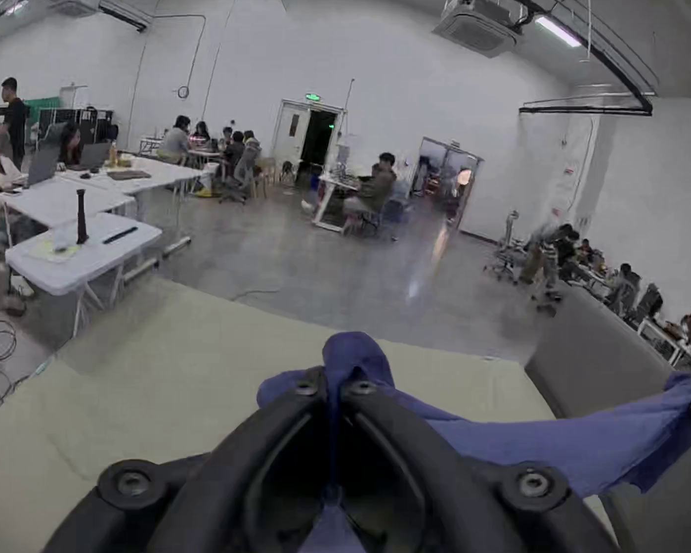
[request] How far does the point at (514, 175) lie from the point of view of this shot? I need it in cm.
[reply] about 629.3 centimeters
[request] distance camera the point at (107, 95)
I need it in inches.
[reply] about 196.9 inches
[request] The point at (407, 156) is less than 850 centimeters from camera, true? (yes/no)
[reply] yes
